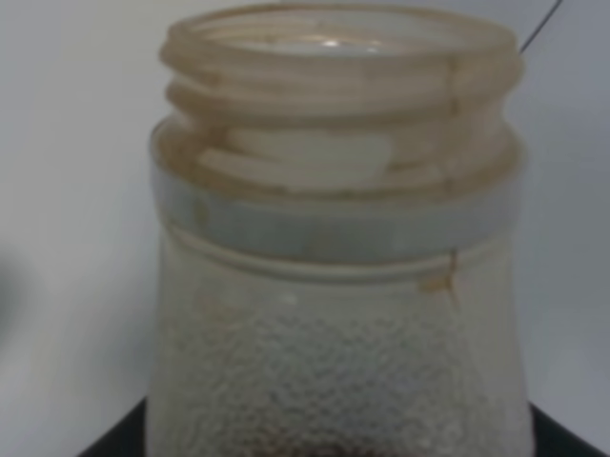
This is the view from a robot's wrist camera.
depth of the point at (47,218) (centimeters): 30.7
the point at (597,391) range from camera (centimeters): 37.4
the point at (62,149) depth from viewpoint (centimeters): 33.7
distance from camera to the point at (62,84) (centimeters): 36.6
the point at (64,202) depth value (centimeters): 31.7
